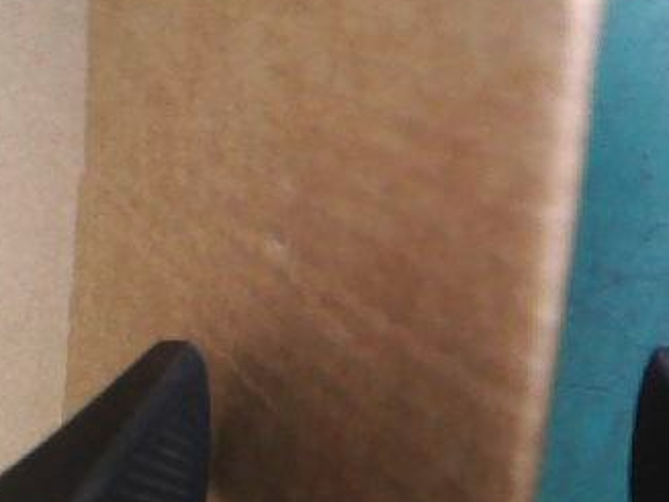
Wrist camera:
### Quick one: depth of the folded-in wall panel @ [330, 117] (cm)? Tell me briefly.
Approximately 10.3 centimetres.

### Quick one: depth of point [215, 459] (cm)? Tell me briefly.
Approximately 13.5 centimetres.

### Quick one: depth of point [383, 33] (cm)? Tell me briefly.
Approximately 9.3 centimetres.

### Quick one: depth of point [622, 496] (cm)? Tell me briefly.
Approximately 19.9 centimetres.

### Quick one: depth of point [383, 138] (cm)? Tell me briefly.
Approximately 9.5 centimetres.

